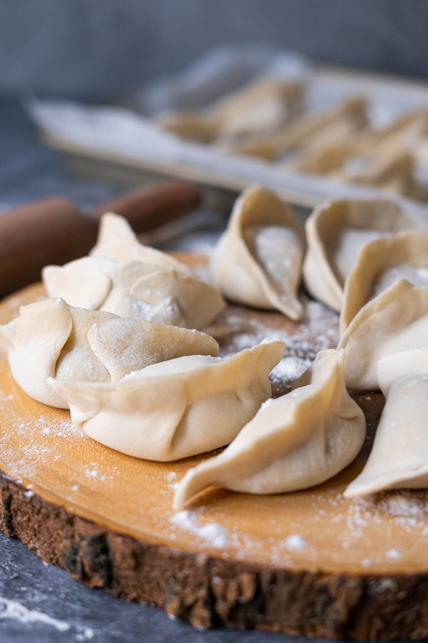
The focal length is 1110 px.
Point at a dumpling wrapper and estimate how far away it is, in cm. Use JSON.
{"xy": [175, 403], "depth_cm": 40.0}
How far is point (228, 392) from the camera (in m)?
0.413
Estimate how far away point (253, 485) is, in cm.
38.6
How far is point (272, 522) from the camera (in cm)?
37.8
